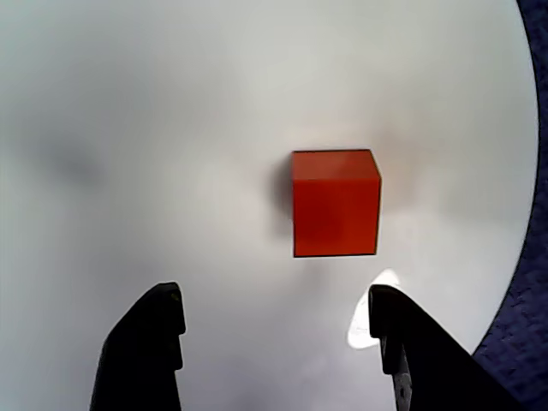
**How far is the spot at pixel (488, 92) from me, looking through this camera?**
4.6 inches

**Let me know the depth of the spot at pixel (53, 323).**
5.7 inches

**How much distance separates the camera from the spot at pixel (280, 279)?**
5.4 inches

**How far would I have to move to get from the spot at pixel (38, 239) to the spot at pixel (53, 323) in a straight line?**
1.4 inches

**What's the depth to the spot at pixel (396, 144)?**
4.8 inches

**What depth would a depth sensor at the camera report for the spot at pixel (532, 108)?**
4.7 inches

